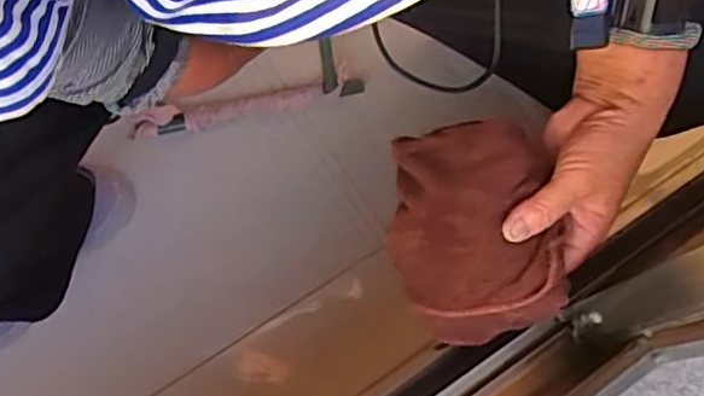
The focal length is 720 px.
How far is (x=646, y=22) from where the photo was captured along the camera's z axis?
46.2 cm

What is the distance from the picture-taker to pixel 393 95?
0.947 m

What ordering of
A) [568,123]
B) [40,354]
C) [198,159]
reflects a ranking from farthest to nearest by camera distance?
[198,159] > [40,354] > [568,123]

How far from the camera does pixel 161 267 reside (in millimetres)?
888

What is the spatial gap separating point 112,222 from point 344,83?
1.134 feet

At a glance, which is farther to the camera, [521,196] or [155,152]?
[155,152]

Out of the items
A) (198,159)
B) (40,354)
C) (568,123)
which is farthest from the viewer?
(198,159)

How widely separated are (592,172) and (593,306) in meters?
0.091

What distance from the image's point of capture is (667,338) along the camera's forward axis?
44.3 cm

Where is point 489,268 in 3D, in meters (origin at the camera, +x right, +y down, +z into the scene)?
(0.087, 0.045, 0.470)

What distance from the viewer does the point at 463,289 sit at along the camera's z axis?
466 mm

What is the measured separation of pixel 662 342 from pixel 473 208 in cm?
13.5

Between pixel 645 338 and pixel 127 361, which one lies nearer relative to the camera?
pixel 645 338

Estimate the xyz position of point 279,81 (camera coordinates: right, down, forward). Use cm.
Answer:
(-9.7, -15.6, 94.8)

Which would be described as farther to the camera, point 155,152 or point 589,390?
point 155,152

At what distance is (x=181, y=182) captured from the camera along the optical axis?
906mm

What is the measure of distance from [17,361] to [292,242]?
35.3 cm

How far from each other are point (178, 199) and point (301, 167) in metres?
0.163

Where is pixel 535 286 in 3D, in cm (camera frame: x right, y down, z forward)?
(11.6, 5.6, 46.8)

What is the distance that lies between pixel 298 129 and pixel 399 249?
46.5cm

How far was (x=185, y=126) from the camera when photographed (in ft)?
2.981

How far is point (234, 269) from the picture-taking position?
903 mm

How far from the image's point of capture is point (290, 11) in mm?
362
